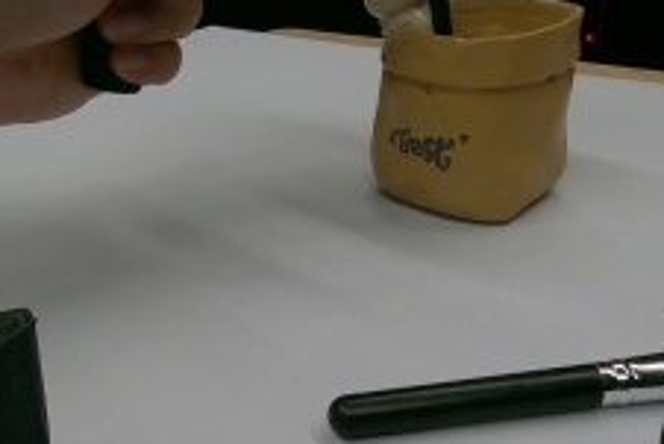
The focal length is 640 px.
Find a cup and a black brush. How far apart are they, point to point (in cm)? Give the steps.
Cup: at (474, 116), depth ≈ 24.5 cm
Black brush: at (498, 392), depth ≈ 17.4 cm
Gap in the image plane ≈ 9.8 cm
Depth gap = 24.5 - 17.4 = 7.1 cm
Straight-line distance = √(gap in the image plane² + depth gap²) = √(9.8² + 7.1²) = 12.1 cm
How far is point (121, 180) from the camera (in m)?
0.355
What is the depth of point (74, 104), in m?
0.256
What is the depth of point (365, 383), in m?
0.199
